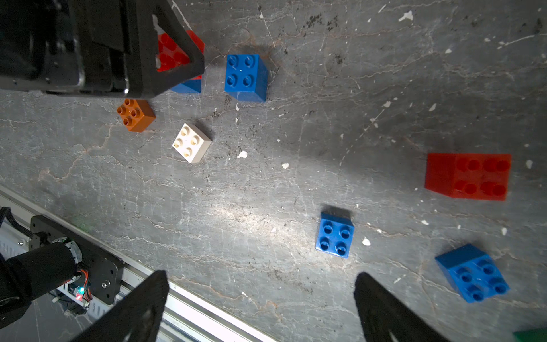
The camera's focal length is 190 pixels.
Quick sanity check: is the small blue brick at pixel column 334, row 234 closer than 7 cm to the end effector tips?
no

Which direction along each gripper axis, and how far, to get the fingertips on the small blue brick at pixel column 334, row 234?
right by 6.8 cm, down by 4.8 cm, forward by 8.1 cm

